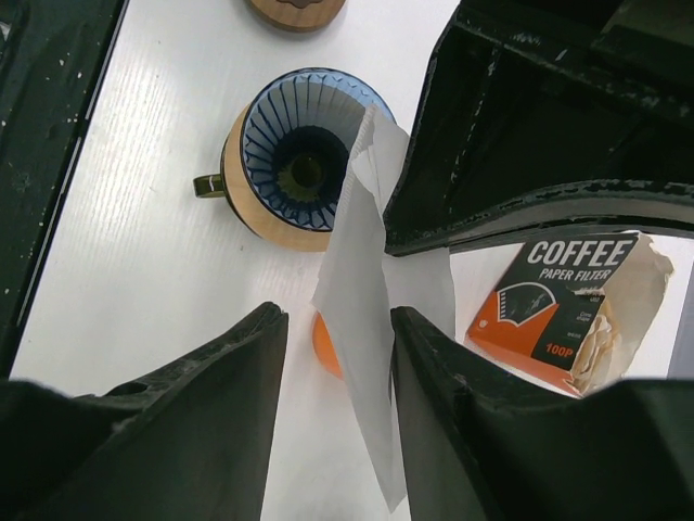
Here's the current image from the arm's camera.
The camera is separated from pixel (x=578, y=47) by 9 centimeters.
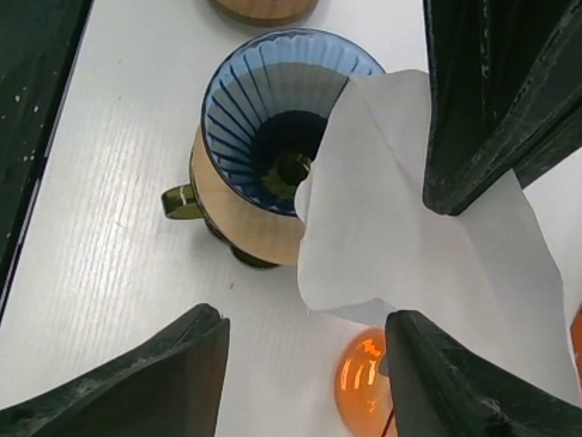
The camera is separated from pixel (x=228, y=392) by 37 centimeters.
